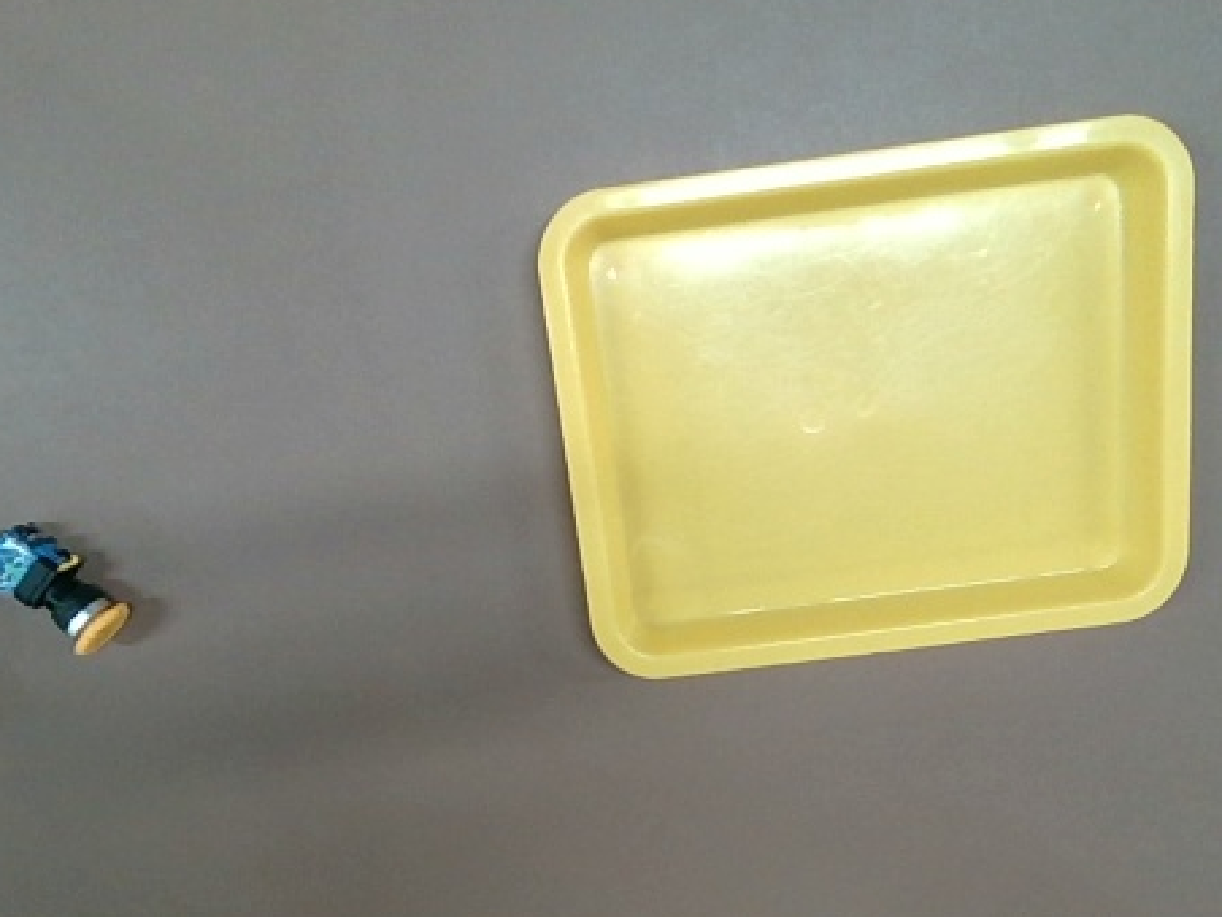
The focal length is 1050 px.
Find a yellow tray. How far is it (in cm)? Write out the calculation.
Position in the image: (877, 396)
Edge pixels: (562, 447), (1194, 359)
Size in pixels = sqrt((1194 - 562)**2 + (447 - 359)**2) = 638 px
Actual size ~ 33.5 cm
Depth = focal length * actual size / size in pixels = 1050 * 33.5 / 638 = 55.1 cm
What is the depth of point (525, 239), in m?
0.56
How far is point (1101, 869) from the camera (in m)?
0.66
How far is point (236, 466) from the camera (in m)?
0.59
